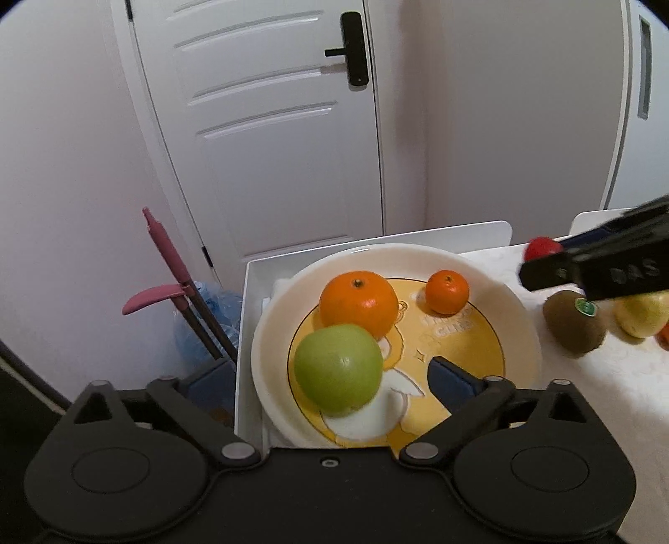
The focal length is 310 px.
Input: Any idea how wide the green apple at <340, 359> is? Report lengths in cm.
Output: That'd be about 5.2 cm.
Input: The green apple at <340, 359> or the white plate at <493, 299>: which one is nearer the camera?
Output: Should be the green apple.
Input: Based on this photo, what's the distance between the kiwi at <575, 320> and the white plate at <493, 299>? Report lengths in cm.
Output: I'd say 7.5 cm.
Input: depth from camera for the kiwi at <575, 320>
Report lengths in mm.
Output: About 191 mm.
